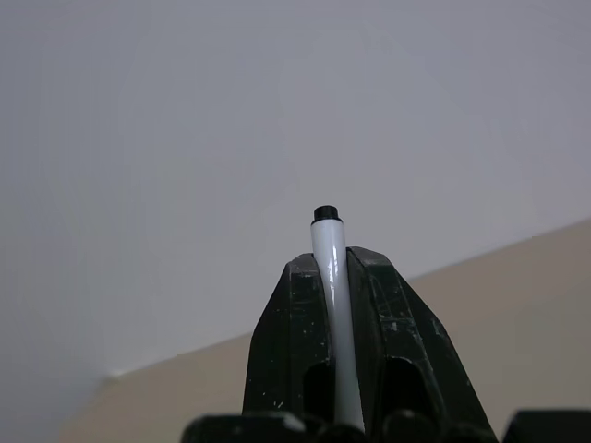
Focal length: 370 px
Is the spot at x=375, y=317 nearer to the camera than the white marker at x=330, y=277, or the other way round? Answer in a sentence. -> Pretty sure it's the spot at x=375, y=317.
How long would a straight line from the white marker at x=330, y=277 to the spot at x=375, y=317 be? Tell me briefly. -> Close to 23 millimeters.
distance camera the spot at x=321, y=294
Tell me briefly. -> Close to 73 millimeters.
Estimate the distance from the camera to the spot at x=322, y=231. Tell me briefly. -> Approximately 96 millimeters.
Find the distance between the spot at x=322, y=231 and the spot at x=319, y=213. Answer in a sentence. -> The distance is about 9 millimeters.
